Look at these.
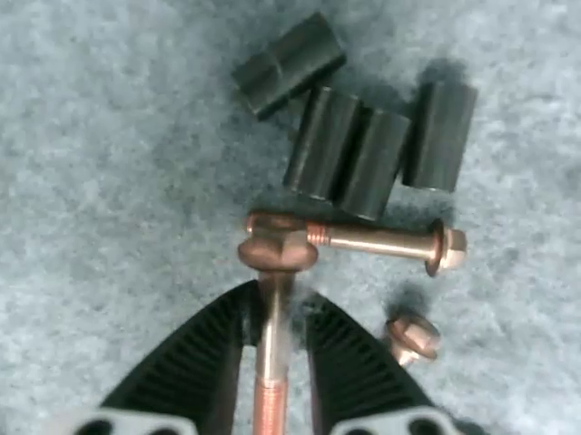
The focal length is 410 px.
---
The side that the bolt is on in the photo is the right.
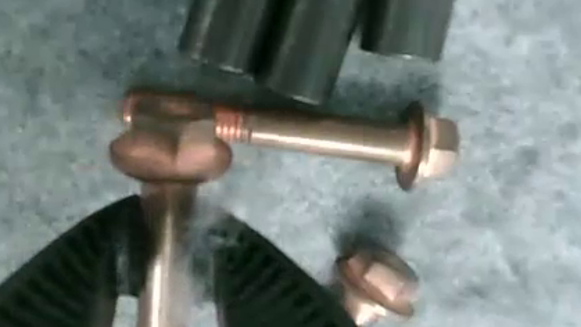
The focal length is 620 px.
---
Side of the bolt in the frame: right.
